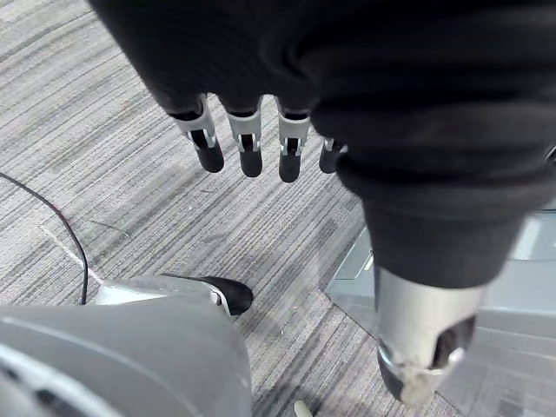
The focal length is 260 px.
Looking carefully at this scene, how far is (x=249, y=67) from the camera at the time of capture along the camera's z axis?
6.2 centimetres

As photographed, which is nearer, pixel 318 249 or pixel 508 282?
pixel 508 282

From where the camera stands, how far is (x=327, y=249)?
0.57 m

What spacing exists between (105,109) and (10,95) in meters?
0.17

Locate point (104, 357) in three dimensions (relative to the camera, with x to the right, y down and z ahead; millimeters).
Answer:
(-64, 51, 95)

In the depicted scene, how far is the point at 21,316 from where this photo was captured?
0.10 m

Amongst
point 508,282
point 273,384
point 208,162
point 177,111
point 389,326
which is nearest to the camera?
point 389,326

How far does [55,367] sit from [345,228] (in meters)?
0.55

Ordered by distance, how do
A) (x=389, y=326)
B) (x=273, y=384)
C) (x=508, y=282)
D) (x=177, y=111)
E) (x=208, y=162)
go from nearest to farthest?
(x=389, y=326) < (x=177, y=111) < (x=208, y=162) < (x=508, y=282) < (x=273, y=384)

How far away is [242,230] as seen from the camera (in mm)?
533

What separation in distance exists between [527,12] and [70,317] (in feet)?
0.55

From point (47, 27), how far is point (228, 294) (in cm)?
65.3

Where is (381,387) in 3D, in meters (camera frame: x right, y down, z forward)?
(0.199, 0.350, 0.535)

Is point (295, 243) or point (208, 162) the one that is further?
point (295, 243)

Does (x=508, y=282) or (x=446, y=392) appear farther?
(x=446, y=392)

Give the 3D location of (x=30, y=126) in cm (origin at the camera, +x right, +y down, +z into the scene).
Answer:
(-47.5, -16.7, 49.1)

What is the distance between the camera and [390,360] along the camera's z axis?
83 mm

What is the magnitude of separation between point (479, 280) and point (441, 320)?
1.4 centimetres

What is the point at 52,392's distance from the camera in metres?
0.07

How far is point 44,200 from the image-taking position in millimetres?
467

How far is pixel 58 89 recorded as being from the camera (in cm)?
51.3

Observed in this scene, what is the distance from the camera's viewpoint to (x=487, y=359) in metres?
0.25

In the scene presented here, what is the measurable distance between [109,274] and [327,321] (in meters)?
0.42
